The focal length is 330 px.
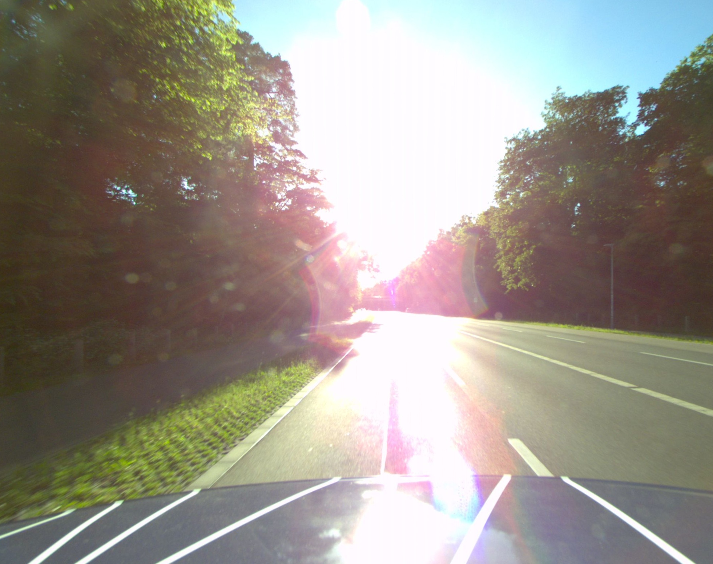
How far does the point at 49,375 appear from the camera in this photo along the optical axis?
8750 mm

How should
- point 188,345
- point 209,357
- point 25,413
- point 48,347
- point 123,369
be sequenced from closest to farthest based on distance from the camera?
point 25,413 → point 48,347 → point 123,369 → point 209,357 → point 188,345

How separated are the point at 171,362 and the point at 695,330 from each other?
76.3ft

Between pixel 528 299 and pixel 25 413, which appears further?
pixel 528 299

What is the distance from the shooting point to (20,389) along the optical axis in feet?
24.2

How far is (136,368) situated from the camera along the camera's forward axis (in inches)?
395

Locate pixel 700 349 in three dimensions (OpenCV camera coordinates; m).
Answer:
(10.86, 2.08, 9.02)

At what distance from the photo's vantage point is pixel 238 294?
27444mm

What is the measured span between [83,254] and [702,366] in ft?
46.2

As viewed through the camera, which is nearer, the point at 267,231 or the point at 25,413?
the point at 25,413

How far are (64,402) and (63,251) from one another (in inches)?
117

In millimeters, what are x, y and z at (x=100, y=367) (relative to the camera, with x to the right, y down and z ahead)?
(-7077, 2453, 10072)

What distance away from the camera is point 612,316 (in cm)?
2191

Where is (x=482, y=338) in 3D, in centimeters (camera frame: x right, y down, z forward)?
(627, 279, 1543)

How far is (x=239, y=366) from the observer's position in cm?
1027

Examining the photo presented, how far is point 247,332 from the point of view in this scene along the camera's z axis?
18.4 metres

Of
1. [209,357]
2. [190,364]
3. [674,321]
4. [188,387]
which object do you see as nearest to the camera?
[188,387]

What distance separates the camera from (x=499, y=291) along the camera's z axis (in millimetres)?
49217

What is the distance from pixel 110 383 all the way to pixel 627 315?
27.7 meters

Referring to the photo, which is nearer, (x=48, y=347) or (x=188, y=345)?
(x=48, y=347)

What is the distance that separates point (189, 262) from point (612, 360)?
16.0 meters

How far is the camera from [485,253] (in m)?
53.3

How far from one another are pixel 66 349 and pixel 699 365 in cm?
1588
